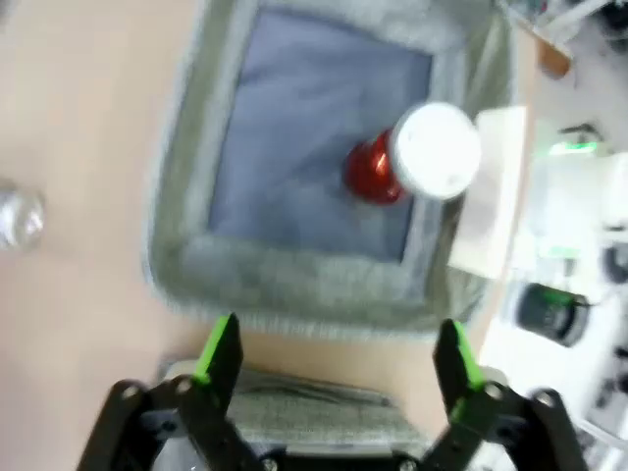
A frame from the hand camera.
- How far is point column 110, row 22 from point column 352, row 193? Answer in mm.
- About 281mm.
- At what distance from the camera does point column 88, row 153 appear? Answer in mm.
- About 257mm.
- Along the viewing direction, how far away is point column 110, row 22? Answer in mm.
- About 250mm.
